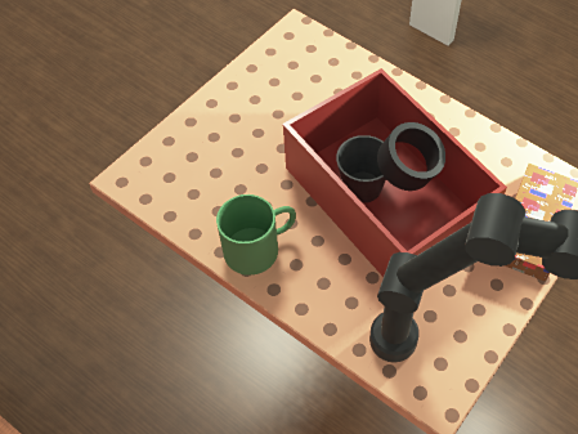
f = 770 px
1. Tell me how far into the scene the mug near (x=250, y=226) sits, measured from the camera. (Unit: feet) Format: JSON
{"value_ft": 4.1}
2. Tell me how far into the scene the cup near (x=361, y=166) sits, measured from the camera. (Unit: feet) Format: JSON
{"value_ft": 4.2}
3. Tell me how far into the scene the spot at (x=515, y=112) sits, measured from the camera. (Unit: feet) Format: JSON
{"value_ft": 8.1}
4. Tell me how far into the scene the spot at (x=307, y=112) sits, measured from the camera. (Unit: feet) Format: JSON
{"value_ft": 4.0}
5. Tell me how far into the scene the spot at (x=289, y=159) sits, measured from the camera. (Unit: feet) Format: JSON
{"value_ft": 4.2}
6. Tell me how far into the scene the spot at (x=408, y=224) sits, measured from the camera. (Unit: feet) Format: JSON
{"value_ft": 4.1}
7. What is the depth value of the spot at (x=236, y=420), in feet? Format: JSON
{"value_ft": 6.5}
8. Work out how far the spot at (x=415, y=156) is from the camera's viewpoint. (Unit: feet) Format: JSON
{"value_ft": 4.3}
